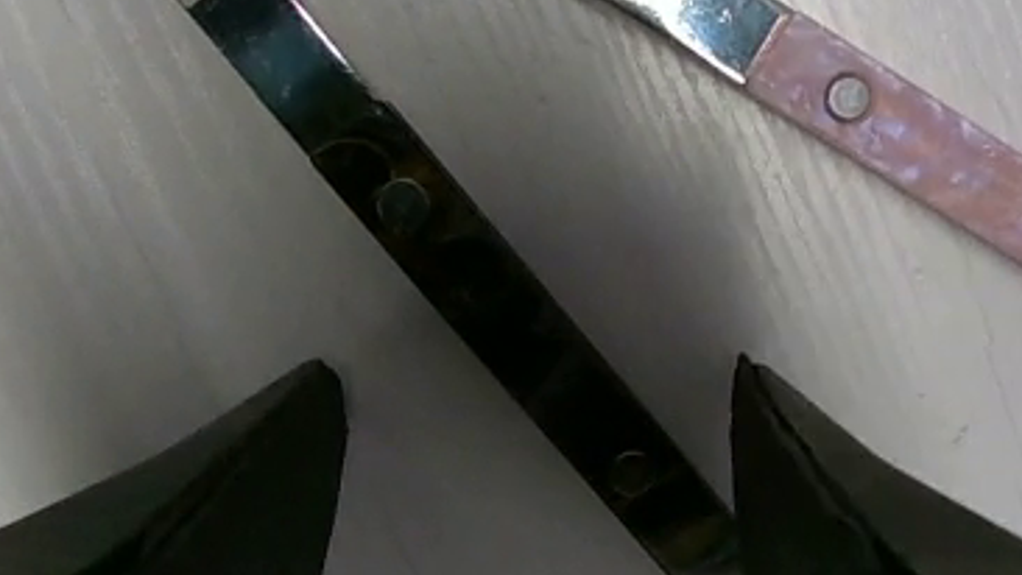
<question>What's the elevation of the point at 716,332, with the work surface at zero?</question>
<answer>~0.000 m</answer>
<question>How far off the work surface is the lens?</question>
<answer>~0.145 m</answer>
